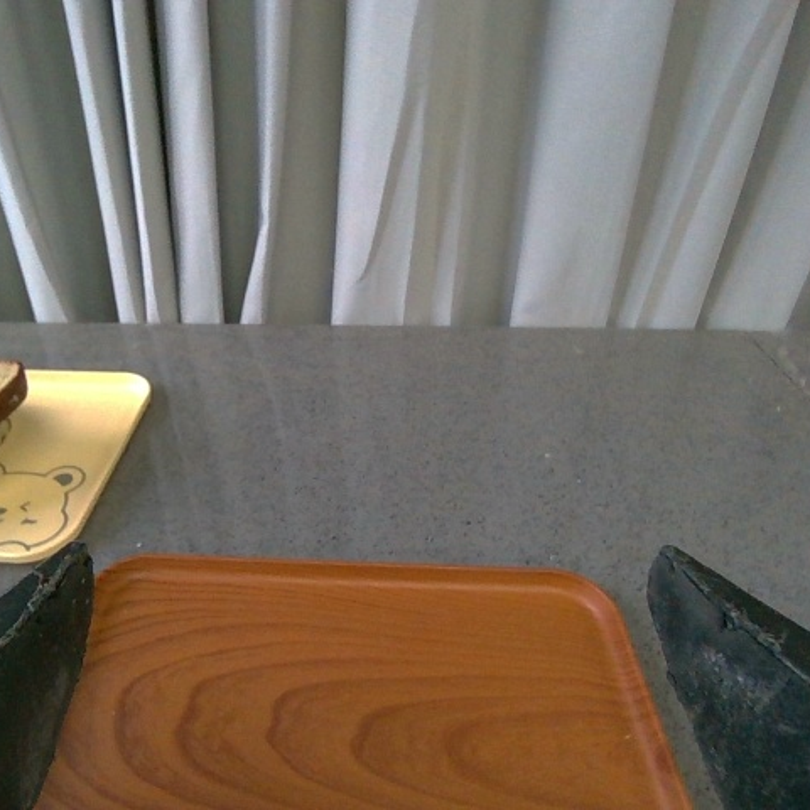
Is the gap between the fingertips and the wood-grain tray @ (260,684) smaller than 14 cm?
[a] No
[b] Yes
a
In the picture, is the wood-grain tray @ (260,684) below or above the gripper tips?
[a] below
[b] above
a
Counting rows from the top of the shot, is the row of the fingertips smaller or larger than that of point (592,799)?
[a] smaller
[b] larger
a
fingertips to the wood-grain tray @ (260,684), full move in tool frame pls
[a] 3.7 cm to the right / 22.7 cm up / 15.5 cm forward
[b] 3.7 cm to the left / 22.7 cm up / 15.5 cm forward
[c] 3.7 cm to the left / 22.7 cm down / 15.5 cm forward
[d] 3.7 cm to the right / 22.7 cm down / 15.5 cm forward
c
